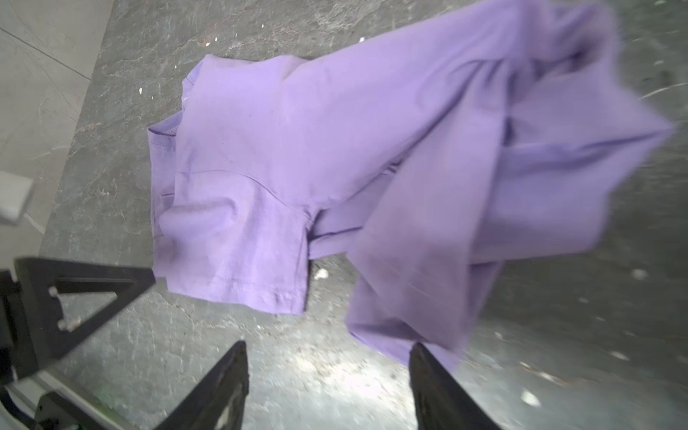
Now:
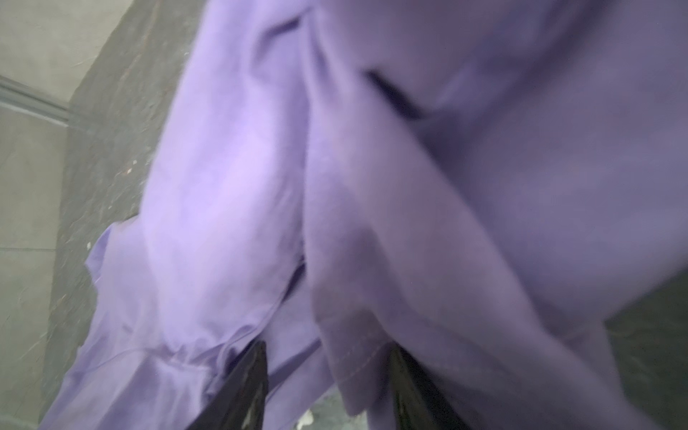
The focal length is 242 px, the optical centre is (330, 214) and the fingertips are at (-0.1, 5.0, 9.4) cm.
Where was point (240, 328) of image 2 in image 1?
[327, 198]
